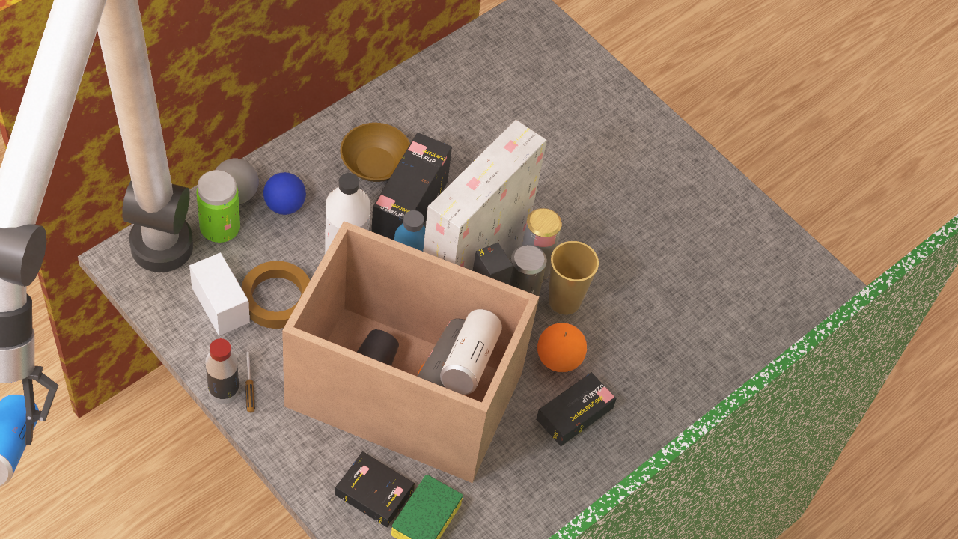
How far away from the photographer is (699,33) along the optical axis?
3836mm

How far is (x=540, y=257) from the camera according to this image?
7.906 feet

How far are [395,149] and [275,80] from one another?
0.29 meters

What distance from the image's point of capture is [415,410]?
88.10 inches

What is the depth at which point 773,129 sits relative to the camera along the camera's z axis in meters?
3.70

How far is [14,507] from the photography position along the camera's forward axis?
3039 mm

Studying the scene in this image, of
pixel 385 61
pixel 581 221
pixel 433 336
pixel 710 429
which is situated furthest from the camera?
pixel 385 61

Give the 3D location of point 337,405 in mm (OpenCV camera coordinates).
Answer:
(-203, 194, 2318)

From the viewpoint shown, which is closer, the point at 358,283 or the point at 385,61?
the point at 358,283

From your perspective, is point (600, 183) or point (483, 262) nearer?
point (483, 262)

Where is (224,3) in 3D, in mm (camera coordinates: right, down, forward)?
(-398, -416, 2534)

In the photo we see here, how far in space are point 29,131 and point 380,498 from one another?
75.2cm

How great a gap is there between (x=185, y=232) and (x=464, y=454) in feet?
1.89

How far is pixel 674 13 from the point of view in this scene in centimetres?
386.2

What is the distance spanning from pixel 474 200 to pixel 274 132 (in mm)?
728

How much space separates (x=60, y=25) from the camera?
1.85m

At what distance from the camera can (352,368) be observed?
2212 millimetres
